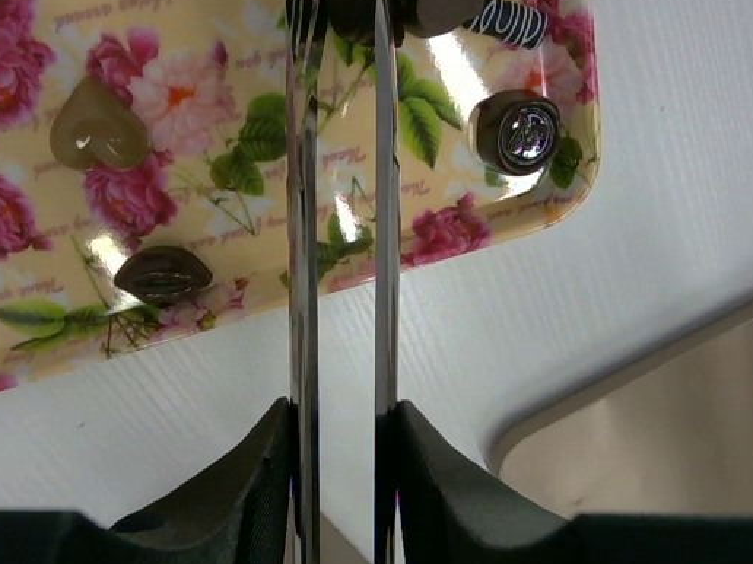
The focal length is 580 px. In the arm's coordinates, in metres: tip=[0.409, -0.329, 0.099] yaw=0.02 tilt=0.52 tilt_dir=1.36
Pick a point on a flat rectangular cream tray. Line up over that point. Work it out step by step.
Flat rectangular cream tray: at (240, 254)
Where the gripper would land: (319, 317)
Gap right in the picture ≈ -0.027 m
Gap up in the picture ≈ 0.026 m
Picture right, in the arm's axes = (cos(yaw), sin(yaw)) = (cos(0.02), sin(0.02)) = (1.000, 0.020)
Picture up, in the arm's axes = (-sin(yaw), cos(yaw)) = (-0.020, 1.000)
Move = gap right × picture right + gap up × picture up = -0.027 × (1.000, 0.020) + 0.026 × (-0.020, 1.000) = (-0.028, 0.025) m
Target = tip + move = (0.409, -0.329) + (-0.028, 0.025) = (0.381, -0.304) m
Length of the move = √((-0.028)² + 0.025²) = 0.038 m
Lined up already (within 0.02 m)? 0.038 ≥ 0.02, so no
